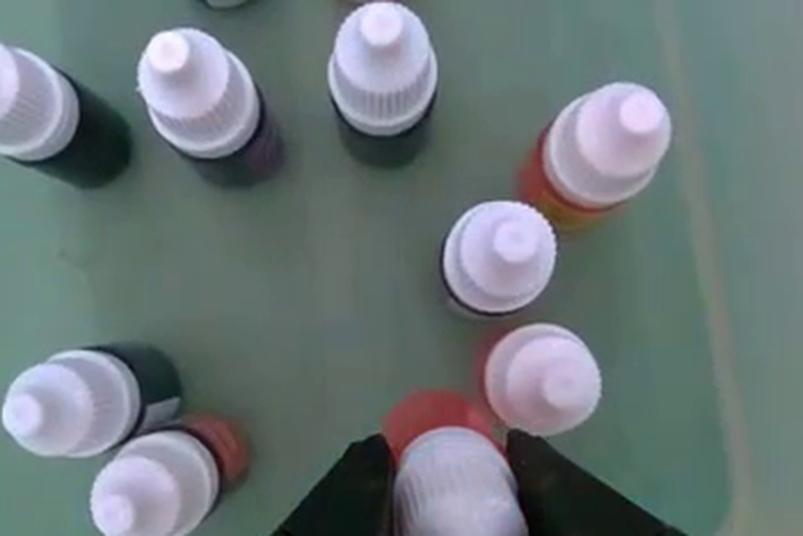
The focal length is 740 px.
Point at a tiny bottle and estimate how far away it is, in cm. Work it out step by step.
Pixel: (35, 117)
Endpoints: (3, 154), (47, 66)
Size in pixels = √((47 − 3)² + (154 − 66)²) = 98 px
Physical size ≈ 1.6 cm
Distance = focal length × physical size / size in pixels = 740 × 1.6 / 98 = 12.1 cm
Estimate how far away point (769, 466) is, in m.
0.150
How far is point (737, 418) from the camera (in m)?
0.150
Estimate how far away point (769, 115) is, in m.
0.152
